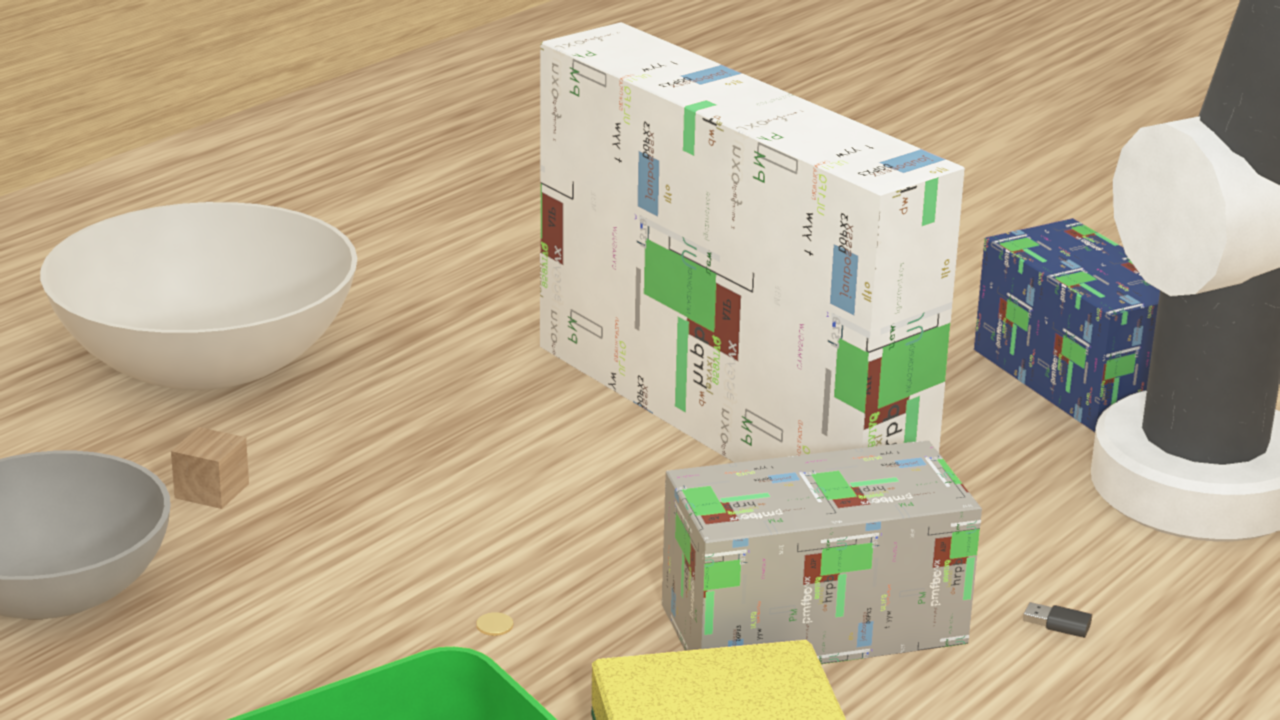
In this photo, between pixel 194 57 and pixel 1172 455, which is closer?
pixel 1172 455

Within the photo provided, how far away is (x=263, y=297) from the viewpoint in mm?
1440

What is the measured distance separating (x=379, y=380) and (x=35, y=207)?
356 mm

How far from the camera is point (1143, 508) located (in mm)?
1239

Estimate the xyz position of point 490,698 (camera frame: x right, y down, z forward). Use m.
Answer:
(-0.067, 0.151, 1.046)

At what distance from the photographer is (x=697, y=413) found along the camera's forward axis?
1.312m

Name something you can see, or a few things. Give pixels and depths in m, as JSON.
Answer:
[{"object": "box", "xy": [740, 252], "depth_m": 1.242}, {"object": "plug", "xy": [1059, 619], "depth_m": 1.150}]

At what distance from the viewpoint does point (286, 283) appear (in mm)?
1438

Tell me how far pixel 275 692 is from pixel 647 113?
0.382 m

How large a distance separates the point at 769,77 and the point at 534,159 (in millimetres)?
255

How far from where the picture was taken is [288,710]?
3.317ft

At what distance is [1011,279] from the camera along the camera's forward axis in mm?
1379

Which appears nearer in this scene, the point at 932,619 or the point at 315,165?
the point at 932,619

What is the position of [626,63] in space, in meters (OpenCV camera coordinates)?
(-0.008, -0.165, 1.302)

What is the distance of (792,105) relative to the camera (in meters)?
1.249

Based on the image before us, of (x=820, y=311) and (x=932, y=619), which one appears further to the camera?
(x=820, y=311)

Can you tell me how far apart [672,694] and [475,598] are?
16.0 cm

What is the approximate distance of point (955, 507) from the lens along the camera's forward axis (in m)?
1.107
